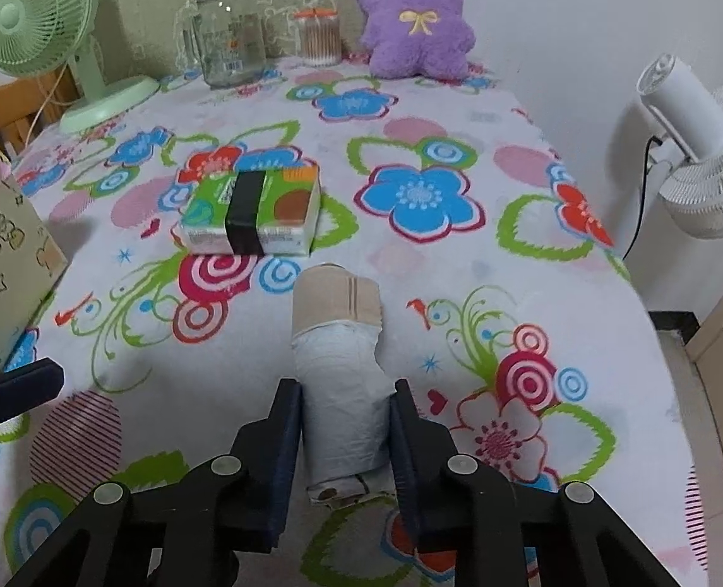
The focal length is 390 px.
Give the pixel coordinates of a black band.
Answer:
(254, 213)

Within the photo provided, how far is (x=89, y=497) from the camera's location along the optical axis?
0.058m

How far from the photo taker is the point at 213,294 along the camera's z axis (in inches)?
7.48

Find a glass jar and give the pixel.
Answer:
(221, 37)

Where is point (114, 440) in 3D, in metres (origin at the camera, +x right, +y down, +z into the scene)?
(-0.106, 0.064, 0.135)

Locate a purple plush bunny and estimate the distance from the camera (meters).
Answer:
(418,11), 0.361 meters

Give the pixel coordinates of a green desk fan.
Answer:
[28,11]

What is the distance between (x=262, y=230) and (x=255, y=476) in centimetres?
14.1

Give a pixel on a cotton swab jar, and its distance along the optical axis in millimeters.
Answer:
(317, 37), 430 millimeters

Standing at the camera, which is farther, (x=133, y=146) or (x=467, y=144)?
(x=133, y=146)

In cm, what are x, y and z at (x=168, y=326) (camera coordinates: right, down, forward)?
(-9.6, 1.6, 17.7)

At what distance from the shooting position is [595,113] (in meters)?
0.543

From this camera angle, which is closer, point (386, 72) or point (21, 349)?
point (21, 349)

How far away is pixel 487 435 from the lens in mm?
138

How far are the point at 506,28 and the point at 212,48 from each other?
425mm

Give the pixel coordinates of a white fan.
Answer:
(717, 163)

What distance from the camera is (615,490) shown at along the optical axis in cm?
11.5

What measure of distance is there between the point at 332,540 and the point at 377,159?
0.244m

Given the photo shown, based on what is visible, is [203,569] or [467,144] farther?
[467,144]

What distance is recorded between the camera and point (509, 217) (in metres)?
0.225

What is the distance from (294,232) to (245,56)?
0.347 meters

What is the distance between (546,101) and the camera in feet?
1.782

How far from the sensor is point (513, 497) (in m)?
0.067
